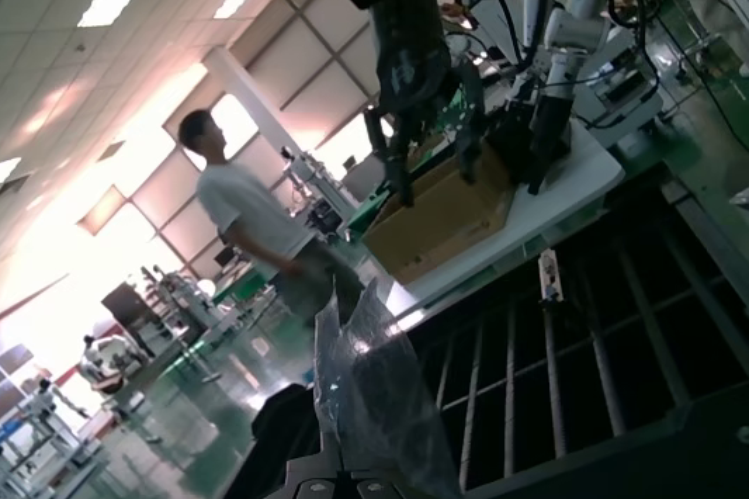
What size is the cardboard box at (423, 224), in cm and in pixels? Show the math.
Actual size ~ 37.6 cm
Edge pixels: (374, 254), (508, 174)
Apparent size = sqrt((508 - 374)**2 + (254 - 174)**2) = 156 px
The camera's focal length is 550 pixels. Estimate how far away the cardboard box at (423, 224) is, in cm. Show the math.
Distance from the camera = focal length * actual size / apparent size = 550 * 37.6 / 156 = 132.6 cm
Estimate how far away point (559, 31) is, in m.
1.182
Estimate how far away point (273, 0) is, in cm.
764.1
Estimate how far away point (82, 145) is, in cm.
731.8
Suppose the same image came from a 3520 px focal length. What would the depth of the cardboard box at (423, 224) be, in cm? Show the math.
Distance from the camera = focal length * actual size / apparent size = 3520 * 37.6 / 156 = 848.4 cm
